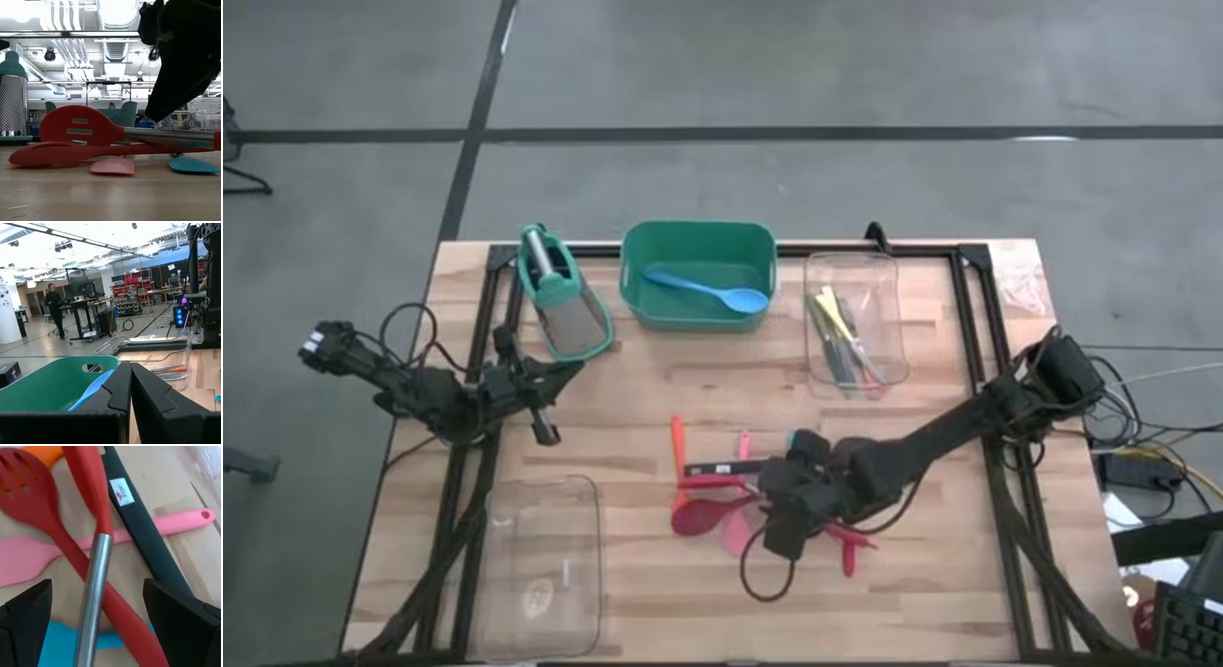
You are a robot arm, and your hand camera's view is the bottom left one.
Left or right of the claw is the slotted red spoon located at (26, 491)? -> Left.
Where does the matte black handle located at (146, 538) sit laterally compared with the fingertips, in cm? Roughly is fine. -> 4 centimeters to the right.
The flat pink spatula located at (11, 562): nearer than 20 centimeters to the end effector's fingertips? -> Yes.
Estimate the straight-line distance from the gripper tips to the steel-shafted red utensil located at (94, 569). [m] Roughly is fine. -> 0.02 meters.
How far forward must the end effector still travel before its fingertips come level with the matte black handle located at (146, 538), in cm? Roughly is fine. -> 5 centimeters.
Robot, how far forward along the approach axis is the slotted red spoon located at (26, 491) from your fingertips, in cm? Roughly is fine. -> 8 centimeters.
